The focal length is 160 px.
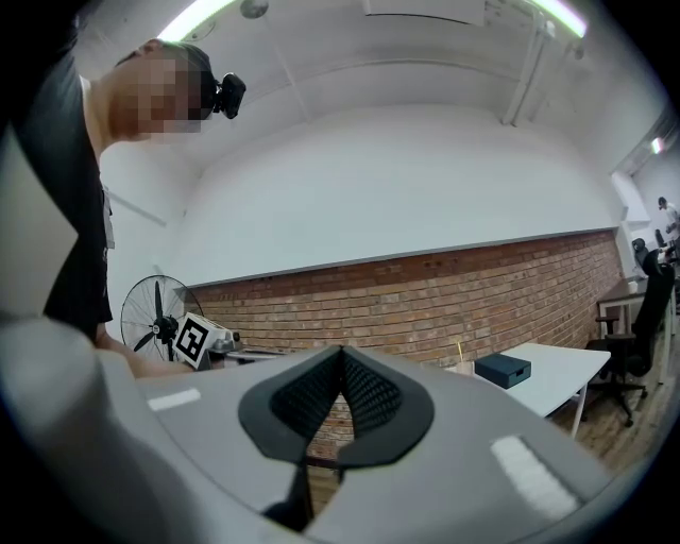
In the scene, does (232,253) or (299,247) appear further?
(232,253)

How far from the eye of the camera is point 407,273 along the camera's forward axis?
937 millimetres

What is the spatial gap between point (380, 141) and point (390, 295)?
1190 millimetres

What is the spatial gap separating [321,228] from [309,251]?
158 mm

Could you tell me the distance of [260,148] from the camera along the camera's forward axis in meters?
1.43

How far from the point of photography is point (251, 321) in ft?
3.58

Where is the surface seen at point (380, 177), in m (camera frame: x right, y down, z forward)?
(0.259, -0.612, 0.983)

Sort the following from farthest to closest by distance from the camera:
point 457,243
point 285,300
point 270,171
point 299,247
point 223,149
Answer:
point 223,149 > point 270,171 > point 285,300 > point 299,247 > point 457,243

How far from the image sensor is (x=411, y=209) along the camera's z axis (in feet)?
2.89

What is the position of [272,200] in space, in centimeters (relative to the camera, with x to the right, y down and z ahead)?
(-54.6, -53.7, 114.5)

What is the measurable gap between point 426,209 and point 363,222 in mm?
386

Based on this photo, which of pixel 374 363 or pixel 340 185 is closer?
pixel 374 363

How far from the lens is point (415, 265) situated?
0.94 meters

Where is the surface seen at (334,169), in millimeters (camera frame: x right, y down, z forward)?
(-61, -741, 1087)

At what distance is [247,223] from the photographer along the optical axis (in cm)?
114.7

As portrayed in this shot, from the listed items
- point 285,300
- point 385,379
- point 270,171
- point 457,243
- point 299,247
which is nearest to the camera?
point 385,379

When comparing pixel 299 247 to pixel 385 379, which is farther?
pixel 299 247

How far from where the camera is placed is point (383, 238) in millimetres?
877

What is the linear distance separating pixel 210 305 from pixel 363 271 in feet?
4.65

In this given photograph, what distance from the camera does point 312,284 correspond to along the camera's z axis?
3.452 ft

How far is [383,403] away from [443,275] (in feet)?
3.33

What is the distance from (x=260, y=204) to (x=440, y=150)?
147.3 cm

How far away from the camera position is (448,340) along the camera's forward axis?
0.79 m
